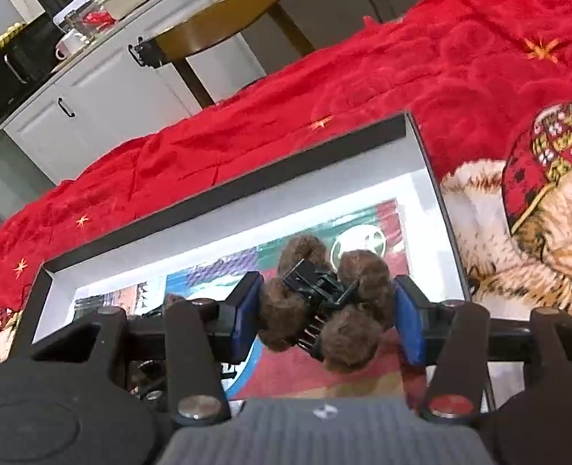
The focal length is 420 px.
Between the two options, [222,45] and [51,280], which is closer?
[51,280]

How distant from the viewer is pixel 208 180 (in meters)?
0.35

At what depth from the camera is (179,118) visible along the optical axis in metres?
1.82

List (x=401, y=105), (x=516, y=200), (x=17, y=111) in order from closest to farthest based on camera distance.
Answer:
(x=516, y=200) < (x=401, y=105) < (x=17, y=111)

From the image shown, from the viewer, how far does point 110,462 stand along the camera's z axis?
0.153 ft

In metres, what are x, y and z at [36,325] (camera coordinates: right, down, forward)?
(-0.208, 0.082, 0.309)

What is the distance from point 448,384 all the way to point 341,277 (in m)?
0.08

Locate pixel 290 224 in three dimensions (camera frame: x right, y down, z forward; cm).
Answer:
(0.3, -0.5, 24.9)

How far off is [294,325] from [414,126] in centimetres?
12.0

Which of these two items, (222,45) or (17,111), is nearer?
(222,45)

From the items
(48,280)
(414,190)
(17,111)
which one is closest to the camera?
(414,190)

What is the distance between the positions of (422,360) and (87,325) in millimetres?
78

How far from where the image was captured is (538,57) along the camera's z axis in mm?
232

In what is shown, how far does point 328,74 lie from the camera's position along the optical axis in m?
0.35

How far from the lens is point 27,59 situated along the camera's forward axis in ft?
5.18

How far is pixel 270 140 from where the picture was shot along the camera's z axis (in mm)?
342

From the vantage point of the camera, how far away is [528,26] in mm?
248

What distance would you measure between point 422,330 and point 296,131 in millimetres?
256

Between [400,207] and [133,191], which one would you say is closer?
[400,207]

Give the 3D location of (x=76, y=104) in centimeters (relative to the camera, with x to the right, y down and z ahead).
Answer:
(-96.5, -54.7, 173.1)

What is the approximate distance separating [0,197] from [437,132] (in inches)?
90.32

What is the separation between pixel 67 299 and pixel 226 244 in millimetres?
171

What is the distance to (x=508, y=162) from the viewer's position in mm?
197
